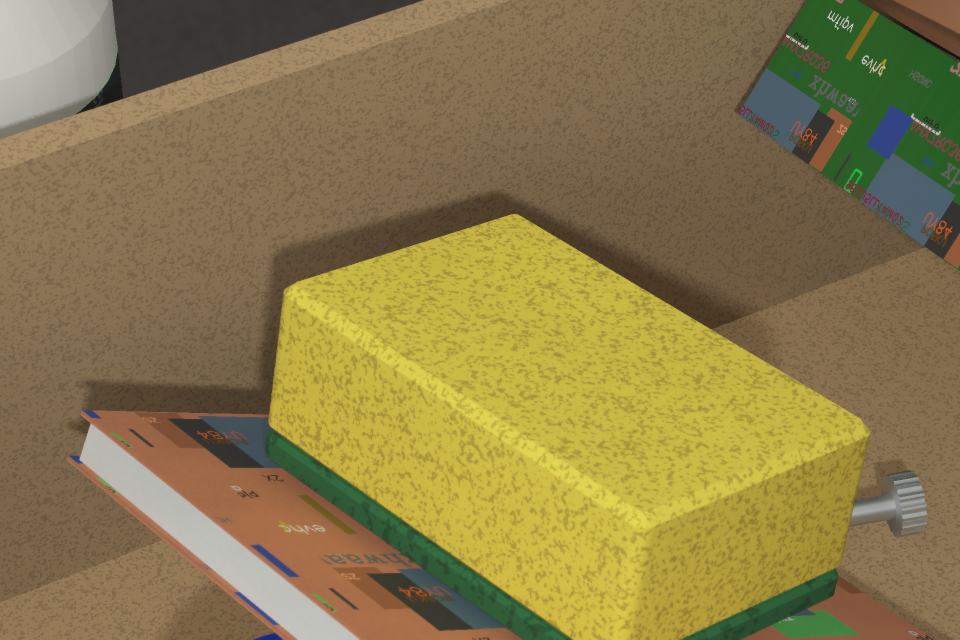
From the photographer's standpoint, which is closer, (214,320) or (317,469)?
(317,469)

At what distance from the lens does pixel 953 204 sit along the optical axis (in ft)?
2.10

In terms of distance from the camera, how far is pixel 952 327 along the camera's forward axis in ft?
2.48

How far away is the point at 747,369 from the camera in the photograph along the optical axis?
23.38 inches

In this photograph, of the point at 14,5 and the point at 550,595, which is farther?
the point at 14,5

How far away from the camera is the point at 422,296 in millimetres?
602

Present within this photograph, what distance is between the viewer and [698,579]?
1.845 feet

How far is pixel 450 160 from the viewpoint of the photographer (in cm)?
67.9

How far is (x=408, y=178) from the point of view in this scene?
0.68 meters

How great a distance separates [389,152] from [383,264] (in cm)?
6.2

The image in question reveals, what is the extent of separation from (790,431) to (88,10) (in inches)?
7.25

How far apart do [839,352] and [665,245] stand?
0.05m

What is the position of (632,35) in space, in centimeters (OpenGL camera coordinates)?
(3.3, 6.2, -68.3)

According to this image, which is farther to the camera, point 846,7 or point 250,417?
point 846,7

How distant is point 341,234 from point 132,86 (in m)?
0.18

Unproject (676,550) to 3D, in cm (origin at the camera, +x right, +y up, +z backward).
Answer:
(3.5, -4.1, -55.3)

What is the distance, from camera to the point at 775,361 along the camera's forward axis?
748 mm
